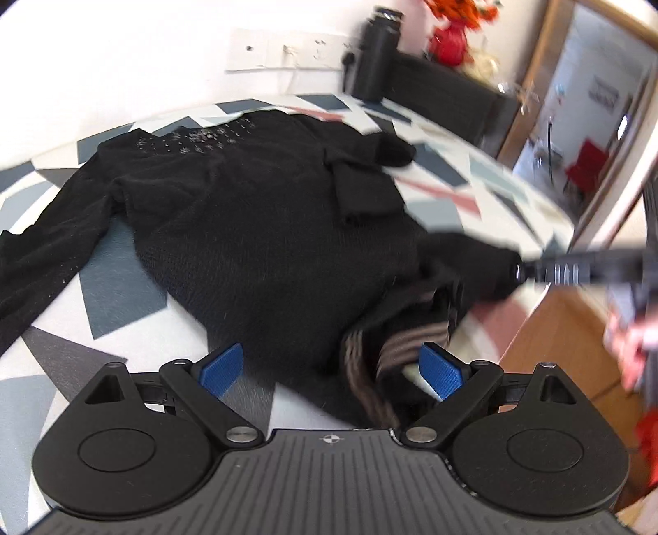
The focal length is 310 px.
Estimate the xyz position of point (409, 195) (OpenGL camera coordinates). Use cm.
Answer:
(9.4, 9.2, -35.5)

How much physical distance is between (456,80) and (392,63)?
0.150 meters

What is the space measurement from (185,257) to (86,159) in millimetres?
278

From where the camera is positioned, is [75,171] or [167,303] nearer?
[167,303]

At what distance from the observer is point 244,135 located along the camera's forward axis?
365 millimetres

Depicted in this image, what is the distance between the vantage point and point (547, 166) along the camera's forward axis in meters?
3.118

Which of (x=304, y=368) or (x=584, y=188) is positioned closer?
(x=304, y=368)

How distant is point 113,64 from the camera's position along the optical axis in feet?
0.990

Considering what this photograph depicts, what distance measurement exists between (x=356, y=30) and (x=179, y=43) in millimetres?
403

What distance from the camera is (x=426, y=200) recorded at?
13.97 inches

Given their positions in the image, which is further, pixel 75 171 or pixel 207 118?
pixel 207 118

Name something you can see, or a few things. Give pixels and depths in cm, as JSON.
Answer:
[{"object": "black sweater", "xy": [255, 230], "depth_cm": 24.8}, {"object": "patterned cloth", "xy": [119, 288], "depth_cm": 19.1}]

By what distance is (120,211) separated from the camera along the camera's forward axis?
0.795 ft

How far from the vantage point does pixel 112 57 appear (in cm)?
29.2

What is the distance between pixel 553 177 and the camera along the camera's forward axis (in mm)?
3038

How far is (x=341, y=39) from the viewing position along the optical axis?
535 millimetres

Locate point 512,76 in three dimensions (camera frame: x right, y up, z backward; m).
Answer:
(0.928, 0.997, -1.127)

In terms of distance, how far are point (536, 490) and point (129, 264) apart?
268mm
